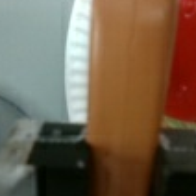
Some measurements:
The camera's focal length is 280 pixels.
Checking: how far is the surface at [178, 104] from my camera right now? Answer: 132 millimetres.
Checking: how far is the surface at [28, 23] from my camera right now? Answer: 243 millimetres.
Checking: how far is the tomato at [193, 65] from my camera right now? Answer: 124 millimetres.
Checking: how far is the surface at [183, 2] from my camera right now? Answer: 120 millimetres.
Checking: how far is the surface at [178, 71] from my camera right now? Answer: 128 millimetres.
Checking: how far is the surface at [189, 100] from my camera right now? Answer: 129 millimetres.
